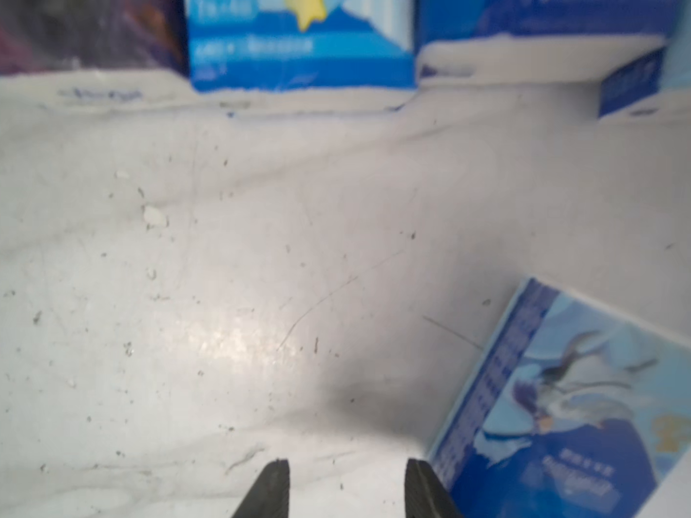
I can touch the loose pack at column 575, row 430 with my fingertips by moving 0.058 m to the right, 0.020 m up and 0.001 m back.
